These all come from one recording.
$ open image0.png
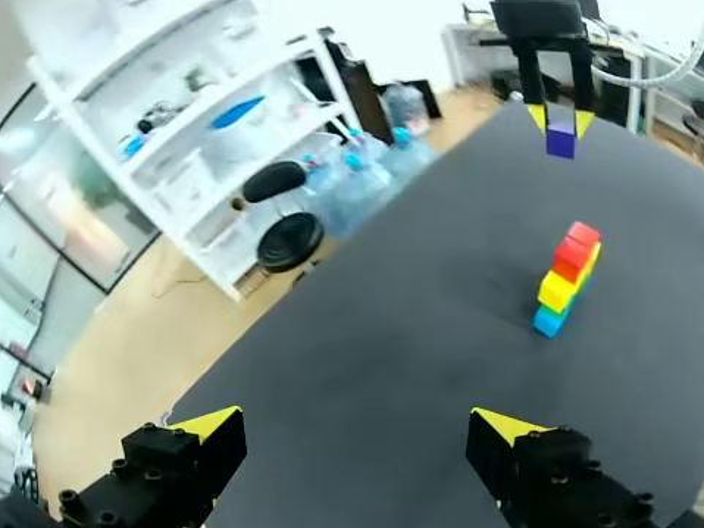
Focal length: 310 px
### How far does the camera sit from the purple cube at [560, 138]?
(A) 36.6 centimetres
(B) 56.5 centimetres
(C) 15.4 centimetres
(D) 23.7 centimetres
(D)

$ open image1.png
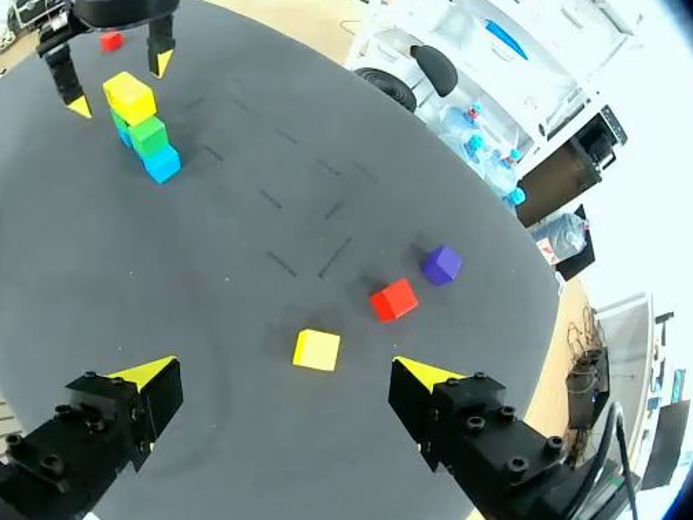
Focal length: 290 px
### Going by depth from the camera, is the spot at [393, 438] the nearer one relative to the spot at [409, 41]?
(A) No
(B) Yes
(B)

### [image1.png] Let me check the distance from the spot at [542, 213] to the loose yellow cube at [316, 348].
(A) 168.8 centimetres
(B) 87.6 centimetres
(A)

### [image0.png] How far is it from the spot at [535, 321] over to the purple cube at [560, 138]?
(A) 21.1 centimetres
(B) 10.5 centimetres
(A)

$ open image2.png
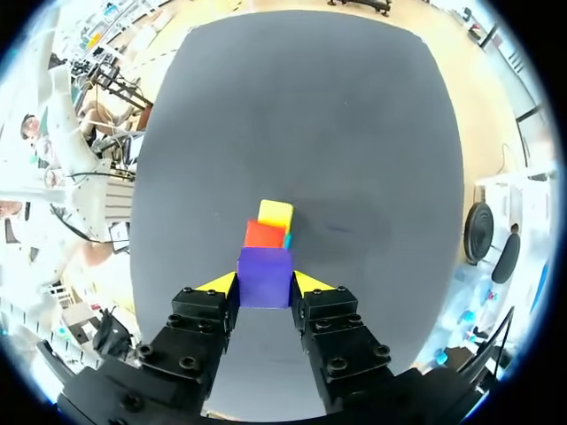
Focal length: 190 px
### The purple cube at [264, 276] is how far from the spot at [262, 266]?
0.6 centimetres.

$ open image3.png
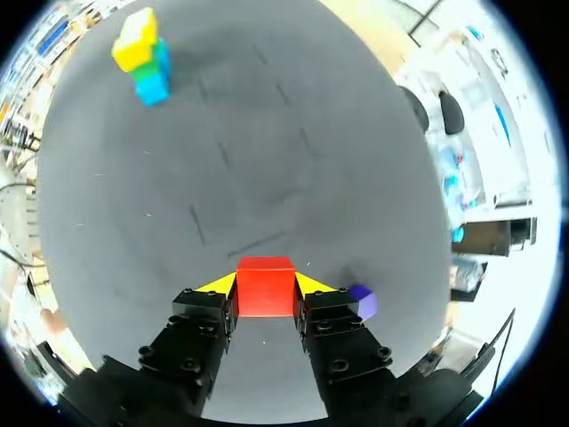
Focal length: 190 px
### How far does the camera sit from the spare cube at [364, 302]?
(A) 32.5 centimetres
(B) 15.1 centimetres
(B)

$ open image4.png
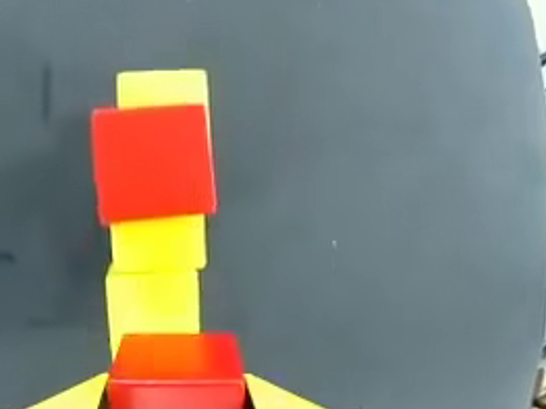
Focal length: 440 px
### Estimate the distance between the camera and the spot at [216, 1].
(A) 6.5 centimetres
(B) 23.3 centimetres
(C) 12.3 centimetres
(B)

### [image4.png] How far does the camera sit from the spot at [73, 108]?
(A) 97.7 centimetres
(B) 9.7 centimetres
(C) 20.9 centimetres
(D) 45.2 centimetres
(C)

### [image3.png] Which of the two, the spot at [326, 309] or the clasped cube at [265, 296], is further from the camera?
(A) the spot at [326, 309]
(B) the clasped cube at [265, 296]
(B)

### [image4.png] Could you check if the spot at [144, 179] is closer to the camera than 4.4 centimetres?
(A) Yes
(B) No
(B)

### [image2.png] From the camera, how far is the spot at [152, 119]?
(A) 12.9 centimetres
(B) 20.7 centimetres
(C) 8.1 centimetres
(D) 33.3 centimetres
(D)

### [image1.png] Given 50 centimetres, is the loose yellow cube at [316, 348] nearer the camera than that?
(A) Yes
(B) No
(A)

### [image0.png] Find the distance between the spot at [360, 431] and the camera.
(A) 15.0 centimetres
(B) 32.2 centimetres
(B)

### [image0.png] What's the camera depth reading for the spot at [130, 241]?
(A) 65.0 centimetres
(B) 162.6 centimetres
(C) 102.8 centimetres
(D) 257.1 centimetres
(D)

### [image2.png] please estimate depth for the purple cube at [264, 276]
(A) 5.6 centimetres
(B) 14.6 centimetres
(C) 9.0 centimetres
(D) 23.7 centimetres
(C)

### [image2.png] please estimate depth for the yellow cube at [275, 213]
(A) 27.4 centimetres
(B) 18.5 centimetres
(B)

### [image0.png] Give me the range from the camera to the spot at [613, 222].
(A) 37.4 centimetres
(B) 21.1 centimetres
(A)

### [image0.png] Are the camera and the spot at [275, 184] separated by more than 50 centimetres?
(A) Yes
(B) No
(A)

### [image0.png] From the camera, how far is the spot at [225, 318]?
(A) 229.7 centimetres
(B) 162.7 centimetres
(B)

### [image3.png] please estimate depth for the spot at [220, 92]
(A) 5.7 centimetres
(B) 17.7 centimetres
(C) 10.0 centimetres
(B)

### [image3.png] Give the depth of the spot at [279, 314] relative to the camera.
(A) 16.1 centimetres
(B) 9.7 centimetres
(B)

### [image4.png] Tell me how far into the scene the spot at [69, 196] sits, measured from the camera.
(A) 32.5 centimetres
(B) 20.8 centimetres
(B)

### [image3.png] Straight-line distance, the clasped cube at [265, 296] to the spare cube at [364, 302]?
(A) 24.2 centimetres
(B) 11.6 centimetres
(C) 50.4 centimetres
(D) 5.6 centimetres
(B)

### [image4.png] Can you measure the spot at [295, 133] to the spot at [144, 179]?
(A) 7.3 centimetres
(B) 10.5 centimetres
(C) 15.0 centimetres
(C)

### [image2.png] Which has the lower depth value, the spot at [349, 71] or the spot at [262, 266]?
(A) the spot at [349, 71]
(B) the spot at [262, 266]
(B)

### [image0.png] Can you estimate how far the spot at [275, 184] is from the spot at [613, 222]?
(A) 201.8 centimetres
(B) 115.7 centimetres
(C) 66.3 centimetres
(B)

